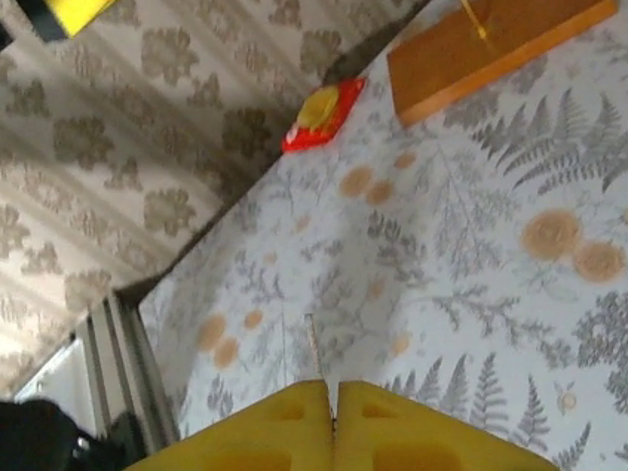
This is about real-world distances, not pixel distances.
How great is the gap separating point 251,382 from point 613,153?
334 millimetres

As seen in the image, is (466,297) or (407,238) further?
(407,238)

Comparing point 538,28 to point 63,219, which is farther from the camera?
point 63,219

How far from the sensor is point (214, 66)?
689 mm

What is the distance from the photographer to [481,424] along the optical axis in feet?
1.158

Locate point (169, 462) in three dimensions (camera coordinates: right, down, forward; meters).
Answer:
(-0.017, 0.027, 0.071)

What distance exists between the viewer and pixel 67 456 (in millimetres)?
425

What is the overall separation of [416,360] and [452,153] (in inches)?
7.50

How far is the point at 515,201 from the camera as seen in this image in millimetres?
430

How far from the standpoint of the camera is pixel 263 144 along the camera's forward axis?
0.759m

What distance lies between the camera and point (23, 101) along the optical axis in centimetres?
62.0

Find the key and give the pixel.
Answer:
(316, 357)

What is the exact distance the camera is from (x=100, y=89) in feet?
2.122

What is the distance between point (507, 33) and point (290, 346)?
0.345 m

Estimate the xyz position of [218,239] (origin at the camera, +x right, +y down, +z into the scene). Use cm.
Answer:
(-10.8, 0.4, 66.5)

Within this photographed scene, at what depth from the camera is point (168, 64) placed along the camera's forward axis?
666 millimetres

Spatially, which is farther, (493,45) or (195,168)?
(195,168)

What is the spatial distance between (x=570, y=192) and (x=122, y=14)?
1.631 feet
